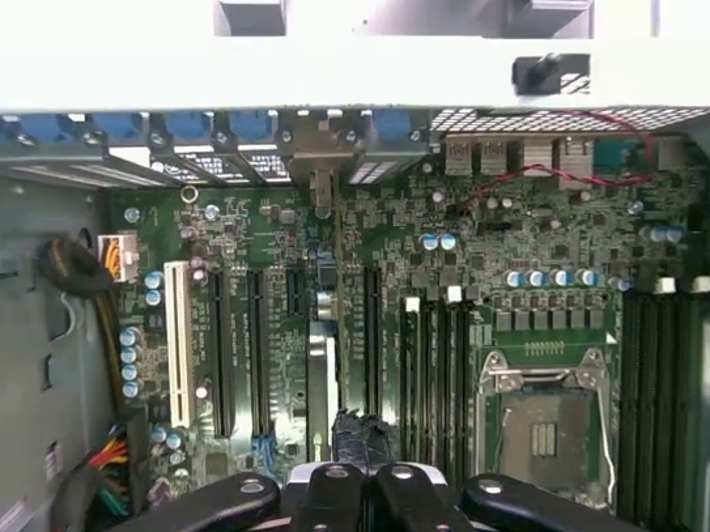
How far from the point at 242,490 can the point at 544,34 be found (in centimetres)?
28.9

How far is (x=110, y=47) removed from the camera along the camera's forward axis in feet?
0.385

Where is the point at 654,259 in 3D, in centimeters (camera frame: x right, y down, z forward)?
(16.5, -0.4, 28.9)

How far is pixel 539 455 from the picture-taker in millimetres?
290

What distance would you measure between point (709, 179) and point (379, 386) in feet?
0.695

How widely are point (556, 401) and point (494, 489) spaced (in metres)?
0.208

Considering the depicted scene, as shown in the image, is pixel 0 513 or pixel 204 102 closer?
pixel 204 102

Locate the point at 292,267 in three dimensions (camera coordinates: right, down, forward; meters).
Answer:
(-0.034, 0.001, 0.274)

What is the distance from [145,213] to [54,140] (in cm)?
11.5

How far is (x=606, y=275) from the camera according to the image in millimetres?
288

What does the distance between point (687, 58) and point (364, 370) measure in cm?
19.9

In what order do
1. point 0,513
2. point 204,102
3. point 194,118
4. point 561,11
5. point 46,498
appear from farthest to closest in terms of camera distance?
point 561,11, point 46,498, point 0,513, point 194,118, point 204,102

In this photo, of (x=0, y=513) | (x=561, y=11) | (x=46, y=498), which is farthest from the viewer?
(x=561, y=11)

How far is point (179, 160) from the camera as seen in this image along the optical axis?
176 mm

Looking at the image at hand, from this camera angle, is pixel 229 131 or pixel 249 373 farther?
pixel 249 373

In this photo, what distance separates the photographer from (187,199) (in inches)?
10.52

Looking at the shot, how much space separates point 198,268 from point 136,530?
19.1cm

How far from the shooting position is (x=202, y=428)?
27.4cm

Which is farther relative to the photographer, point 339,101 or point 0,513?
point 0,513

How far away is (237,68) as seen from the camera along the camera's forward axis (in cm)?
12.0

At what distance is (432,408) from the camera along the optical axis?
0.283m

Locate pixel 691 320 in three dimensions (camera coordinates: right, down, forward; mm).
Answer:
(187, 31, 291)

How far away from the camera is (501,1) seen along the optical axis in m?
0.289
